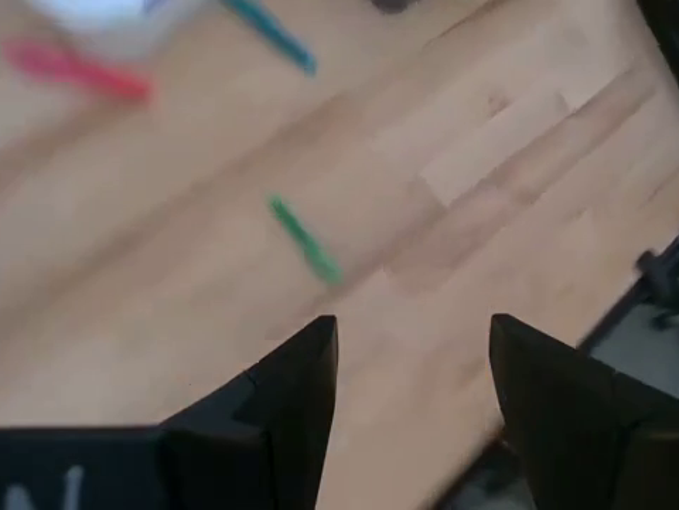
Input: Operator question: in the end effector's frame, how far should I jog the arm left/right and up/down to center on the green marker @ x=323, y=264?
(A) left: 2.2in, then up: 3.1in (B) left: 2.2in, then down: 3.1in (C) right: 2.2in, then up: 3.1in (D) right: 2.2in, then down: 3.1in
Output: B
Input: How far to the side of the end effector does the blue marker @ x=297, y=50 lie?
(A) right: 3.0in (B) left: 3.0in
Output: B
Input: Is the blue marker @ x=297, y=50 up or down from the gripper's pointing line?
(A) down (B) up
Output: B
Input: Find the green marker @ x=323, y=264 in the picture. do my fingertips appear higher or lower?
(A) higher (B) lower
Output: B
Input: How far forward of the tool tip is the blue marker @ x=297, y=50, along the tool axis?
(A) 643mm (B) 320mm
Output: B
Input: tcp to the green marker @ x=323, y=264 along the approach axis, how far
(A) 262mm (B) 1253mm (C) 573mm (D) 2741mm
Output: A
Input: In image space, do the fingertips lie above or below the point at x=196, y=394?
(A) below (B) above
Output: B
